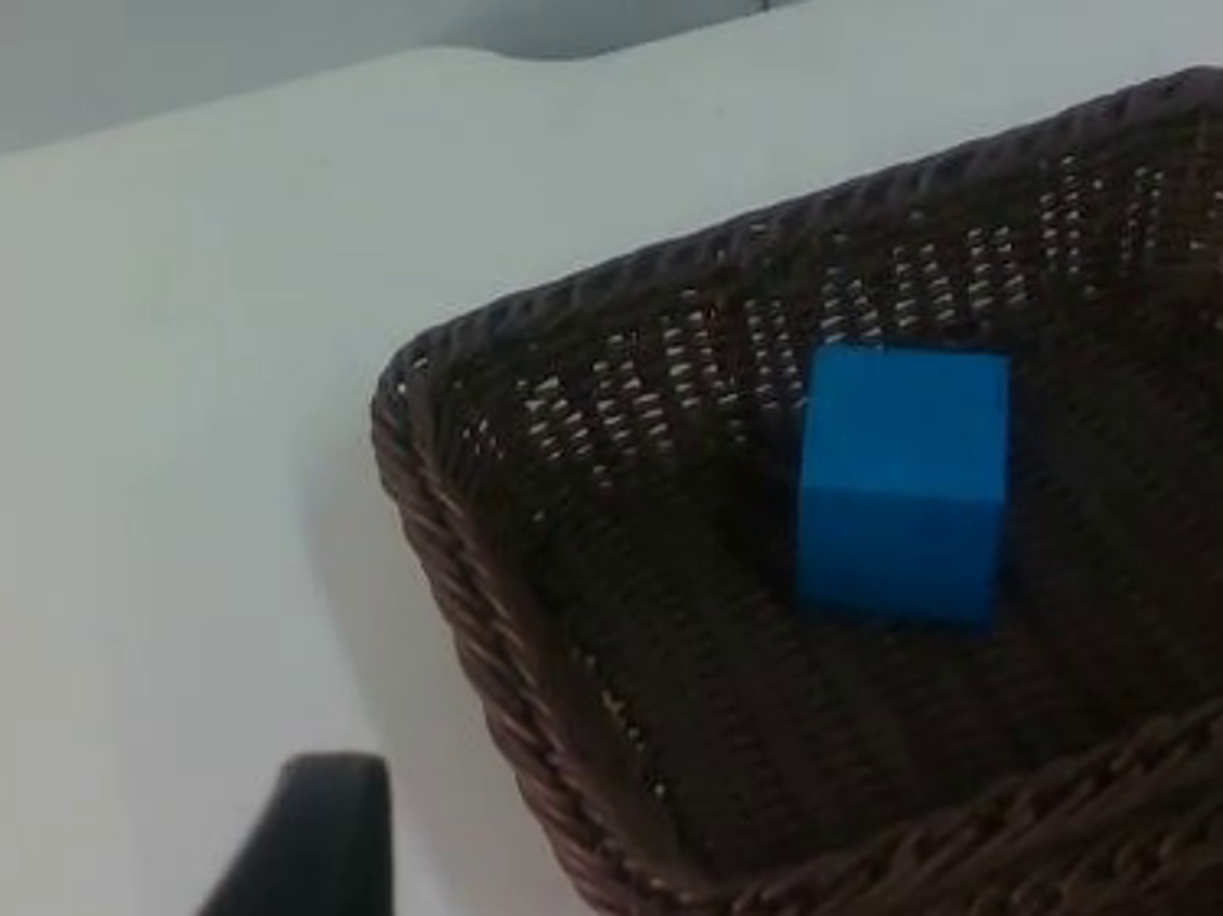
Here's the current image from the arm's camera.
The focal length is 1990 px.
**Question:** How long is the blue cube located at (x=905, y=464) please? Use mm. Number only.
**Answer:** 68

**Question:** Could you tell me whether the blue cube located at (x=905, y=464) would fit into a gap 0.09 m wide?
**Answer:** Yes.

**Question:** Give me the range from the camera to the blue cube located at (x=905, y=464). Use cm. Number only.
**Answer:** 49.4

